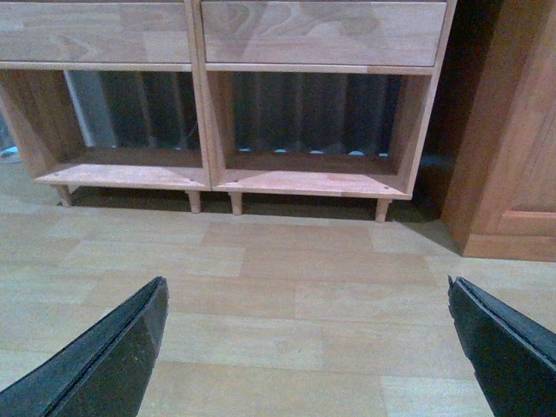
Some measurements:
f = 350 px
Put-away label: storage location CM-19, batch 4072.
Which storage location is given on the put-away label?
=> The storage location given is CM-19.
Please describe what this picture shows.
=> Two light wooden units with drawers above open shelves stand on short legs on a pale wood-look floor, with a browner wooden piece at the right and dark gripper fingers at the lower edges.
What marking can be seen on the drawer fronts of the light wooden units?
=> The drawer fronts show a natural wood grain pattern.
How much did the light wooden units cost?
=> The photo doesn't show what they cost, so I can't tell.
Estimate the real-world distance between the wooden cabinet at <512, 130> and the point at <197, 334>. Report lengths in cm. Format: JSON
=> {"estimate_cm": 82.3}
